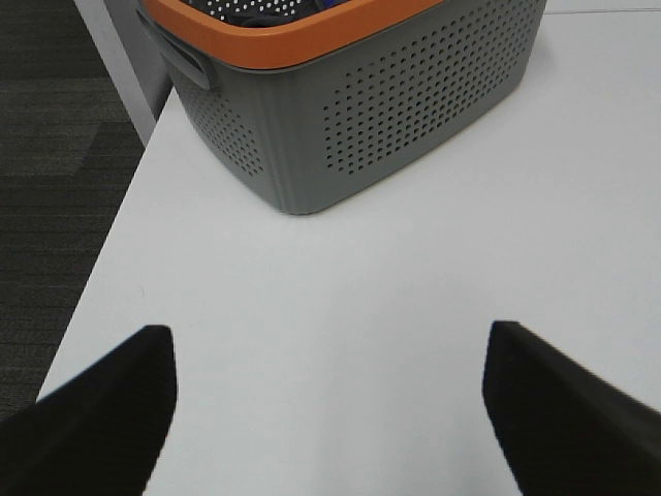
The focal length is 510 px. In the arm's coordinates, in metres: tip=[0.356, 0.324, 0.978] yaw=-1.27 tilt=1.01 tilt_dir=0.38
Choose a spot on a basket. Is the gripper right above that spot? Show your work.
Basket: pixel (392, 103)
Going straight down, the gripper lands: below the picture
Error right in the picture ≈ 0.037 m
Error up in the picture ≈ 0.286 m
Picture right, in the arm's axes = (cos(yaw), sin(yaw)) = (cos(-1.27), sin(-1.27)) = (0.296, -0.955)
Picture up, in the arm's axes = (-sin(yaw), cos(yaw)) = (0.955, 0.296)
Move = error right · picture right + error up · picture up = 0.037 · (0.296, -0.955) + 0.286 · (0.955, 0.296) = (0.284, 0.049) m
Target = tip + move = (0.356, 0.324) + (0.284, 0.049) = (0.640, 0.373) m
Distance to move = √(0.284² + 0.049²) = 0.288 m
Lined up (within 0.02 m)? 0.288 ≥ 0.02, so no
